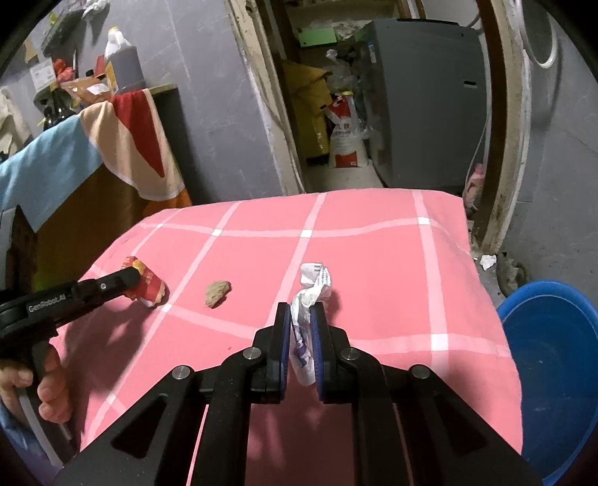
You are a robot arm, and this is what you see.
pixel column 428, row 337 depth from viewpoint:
4 inches
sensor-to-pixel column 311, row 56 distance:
45 inches
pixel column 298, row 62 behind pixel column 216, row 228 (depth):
38 inches
